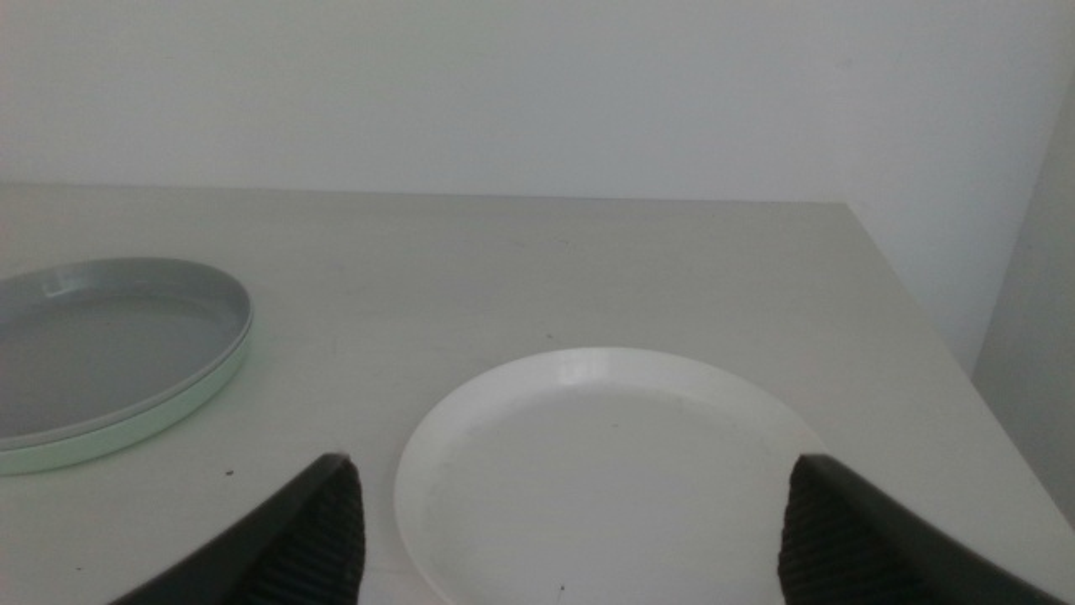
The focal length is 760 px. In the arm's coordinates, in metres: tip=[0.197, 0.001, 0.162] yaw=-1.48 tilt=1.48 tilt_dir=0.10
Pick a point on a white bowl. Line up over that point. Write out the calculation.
White bowl: at (607, 471)
Where the gripper would land: below the picture
Error right in the picture ≈ 0.020 m
Error up in the picture ≈ 0.185 m
Picture right, in the arm's axes = (cos(yaw), sin(yaw)) = (cos(-1.48), sin(-1.48)) = (0.091, -0.996)
Picture up, in the arm's axes = (-sin(yaw), cos(yaw)) = (0.996, 0.091)
Move = error right × picture right + error up × picture up = 0.020 × (0.091, -0.996) + 0.185 × (0.996, 0.091) = (0.186, -0.003) m
Target = tip + move = (0.197, 0.001) + (0.186, -0.003) = (0.383, -0.002) m
Distance to move = √(0.186² + (-0.003)²) = 0.186 m
Lined up already (within 0.02 m)? 0.186 ≥ 0.02, so no
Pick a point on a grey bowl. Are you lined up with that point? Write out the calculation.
Grey bowl: at (110, 343)
Where the gripper would land: below the picture
Error right in the picture ≈ -0.263 m
Error up in the picture ≈ 0.297 m
Picture right, in the arm's axes = (cos(yaw), sin(yaw)) = (cos(-1.48), sin(-1.48)) = (0.091, -0.996)
Picture up, in the arm's axes = (-sin(yaw), cos(yaw)) = (0.996, 0.091)
Move = error right × picture right + error up × picture up = -0.263 × (0.091, -0.996) + 0.297 × (0.996, 0.091) = (0.272, 0.289) m
Target = tip + move = (0.197, 0.001) + (0.272, 0.289) = (0.469, 0.290) m
Distance to move = √(0.272² + 0.289²) = 0.397 m
Lined up (within 0.02 m)? 0.397 ≥ 0.02, so no
